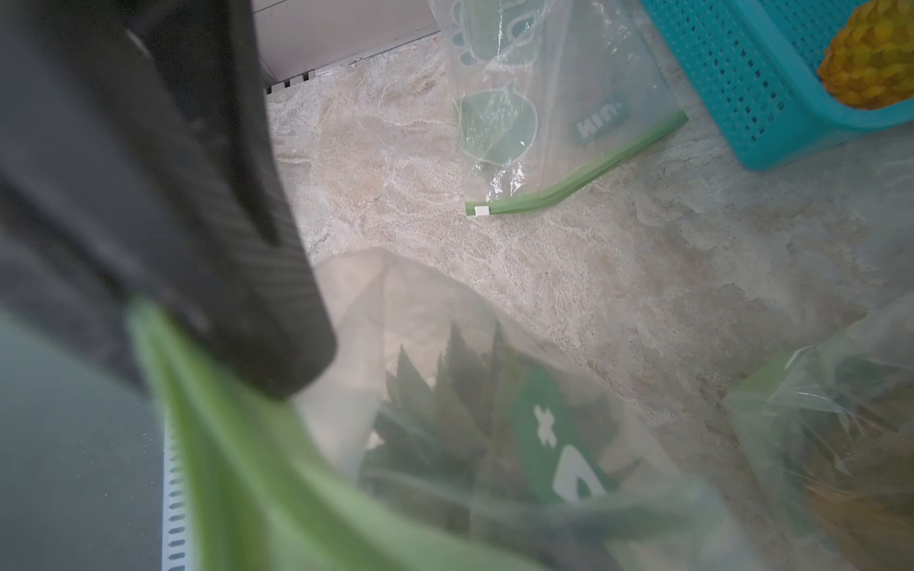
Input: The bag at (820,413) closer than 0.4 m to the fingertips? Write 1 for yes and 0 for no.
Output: 1
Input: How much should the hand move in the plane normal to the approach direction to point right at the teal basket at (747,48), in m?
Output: 0.243 m right, 0.144 m up.
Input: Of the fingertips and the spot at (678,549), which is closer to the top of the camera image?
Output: The fingertips.
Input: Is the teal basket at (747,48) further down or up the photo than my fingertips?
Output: Up.
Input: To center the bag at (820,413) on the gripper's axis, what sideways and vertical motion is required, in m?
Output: 0.222 m right, 0.050 m down.
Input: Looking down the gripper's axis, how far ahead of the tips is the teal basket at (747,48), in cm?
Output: ~25.7 cm.
